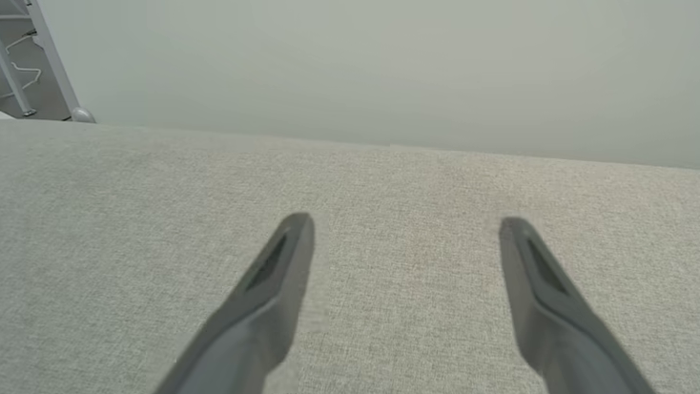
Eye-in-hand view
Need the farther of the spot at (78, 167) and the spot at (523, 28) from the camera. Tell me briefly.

Farther: the spot at (523, 28)

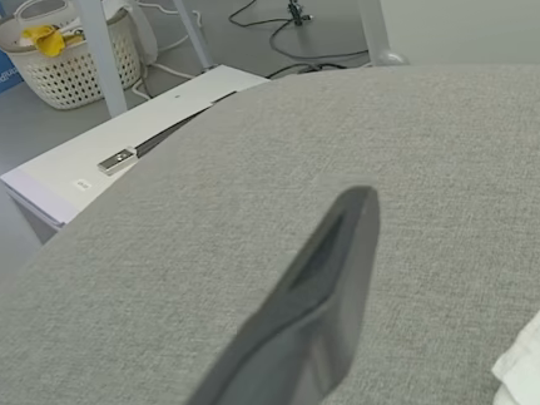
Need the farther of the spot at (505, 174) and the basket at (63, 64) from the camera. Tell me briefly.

Farther: the basket at (63, 64)

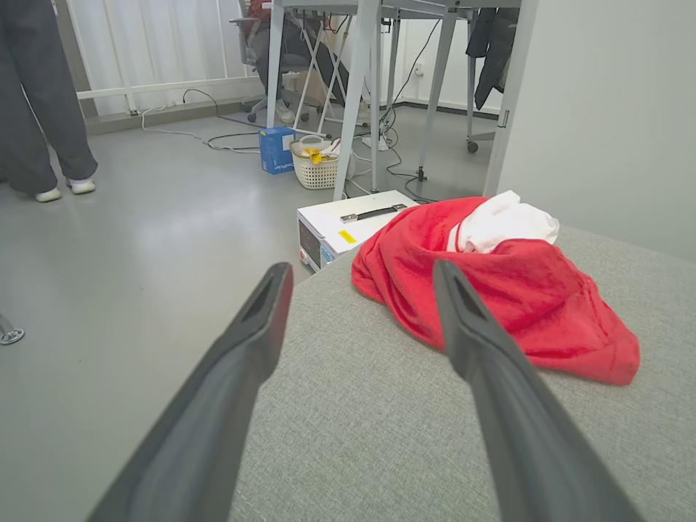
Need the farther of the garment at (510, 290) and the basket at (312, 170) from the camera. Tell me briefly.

Farther: the basket

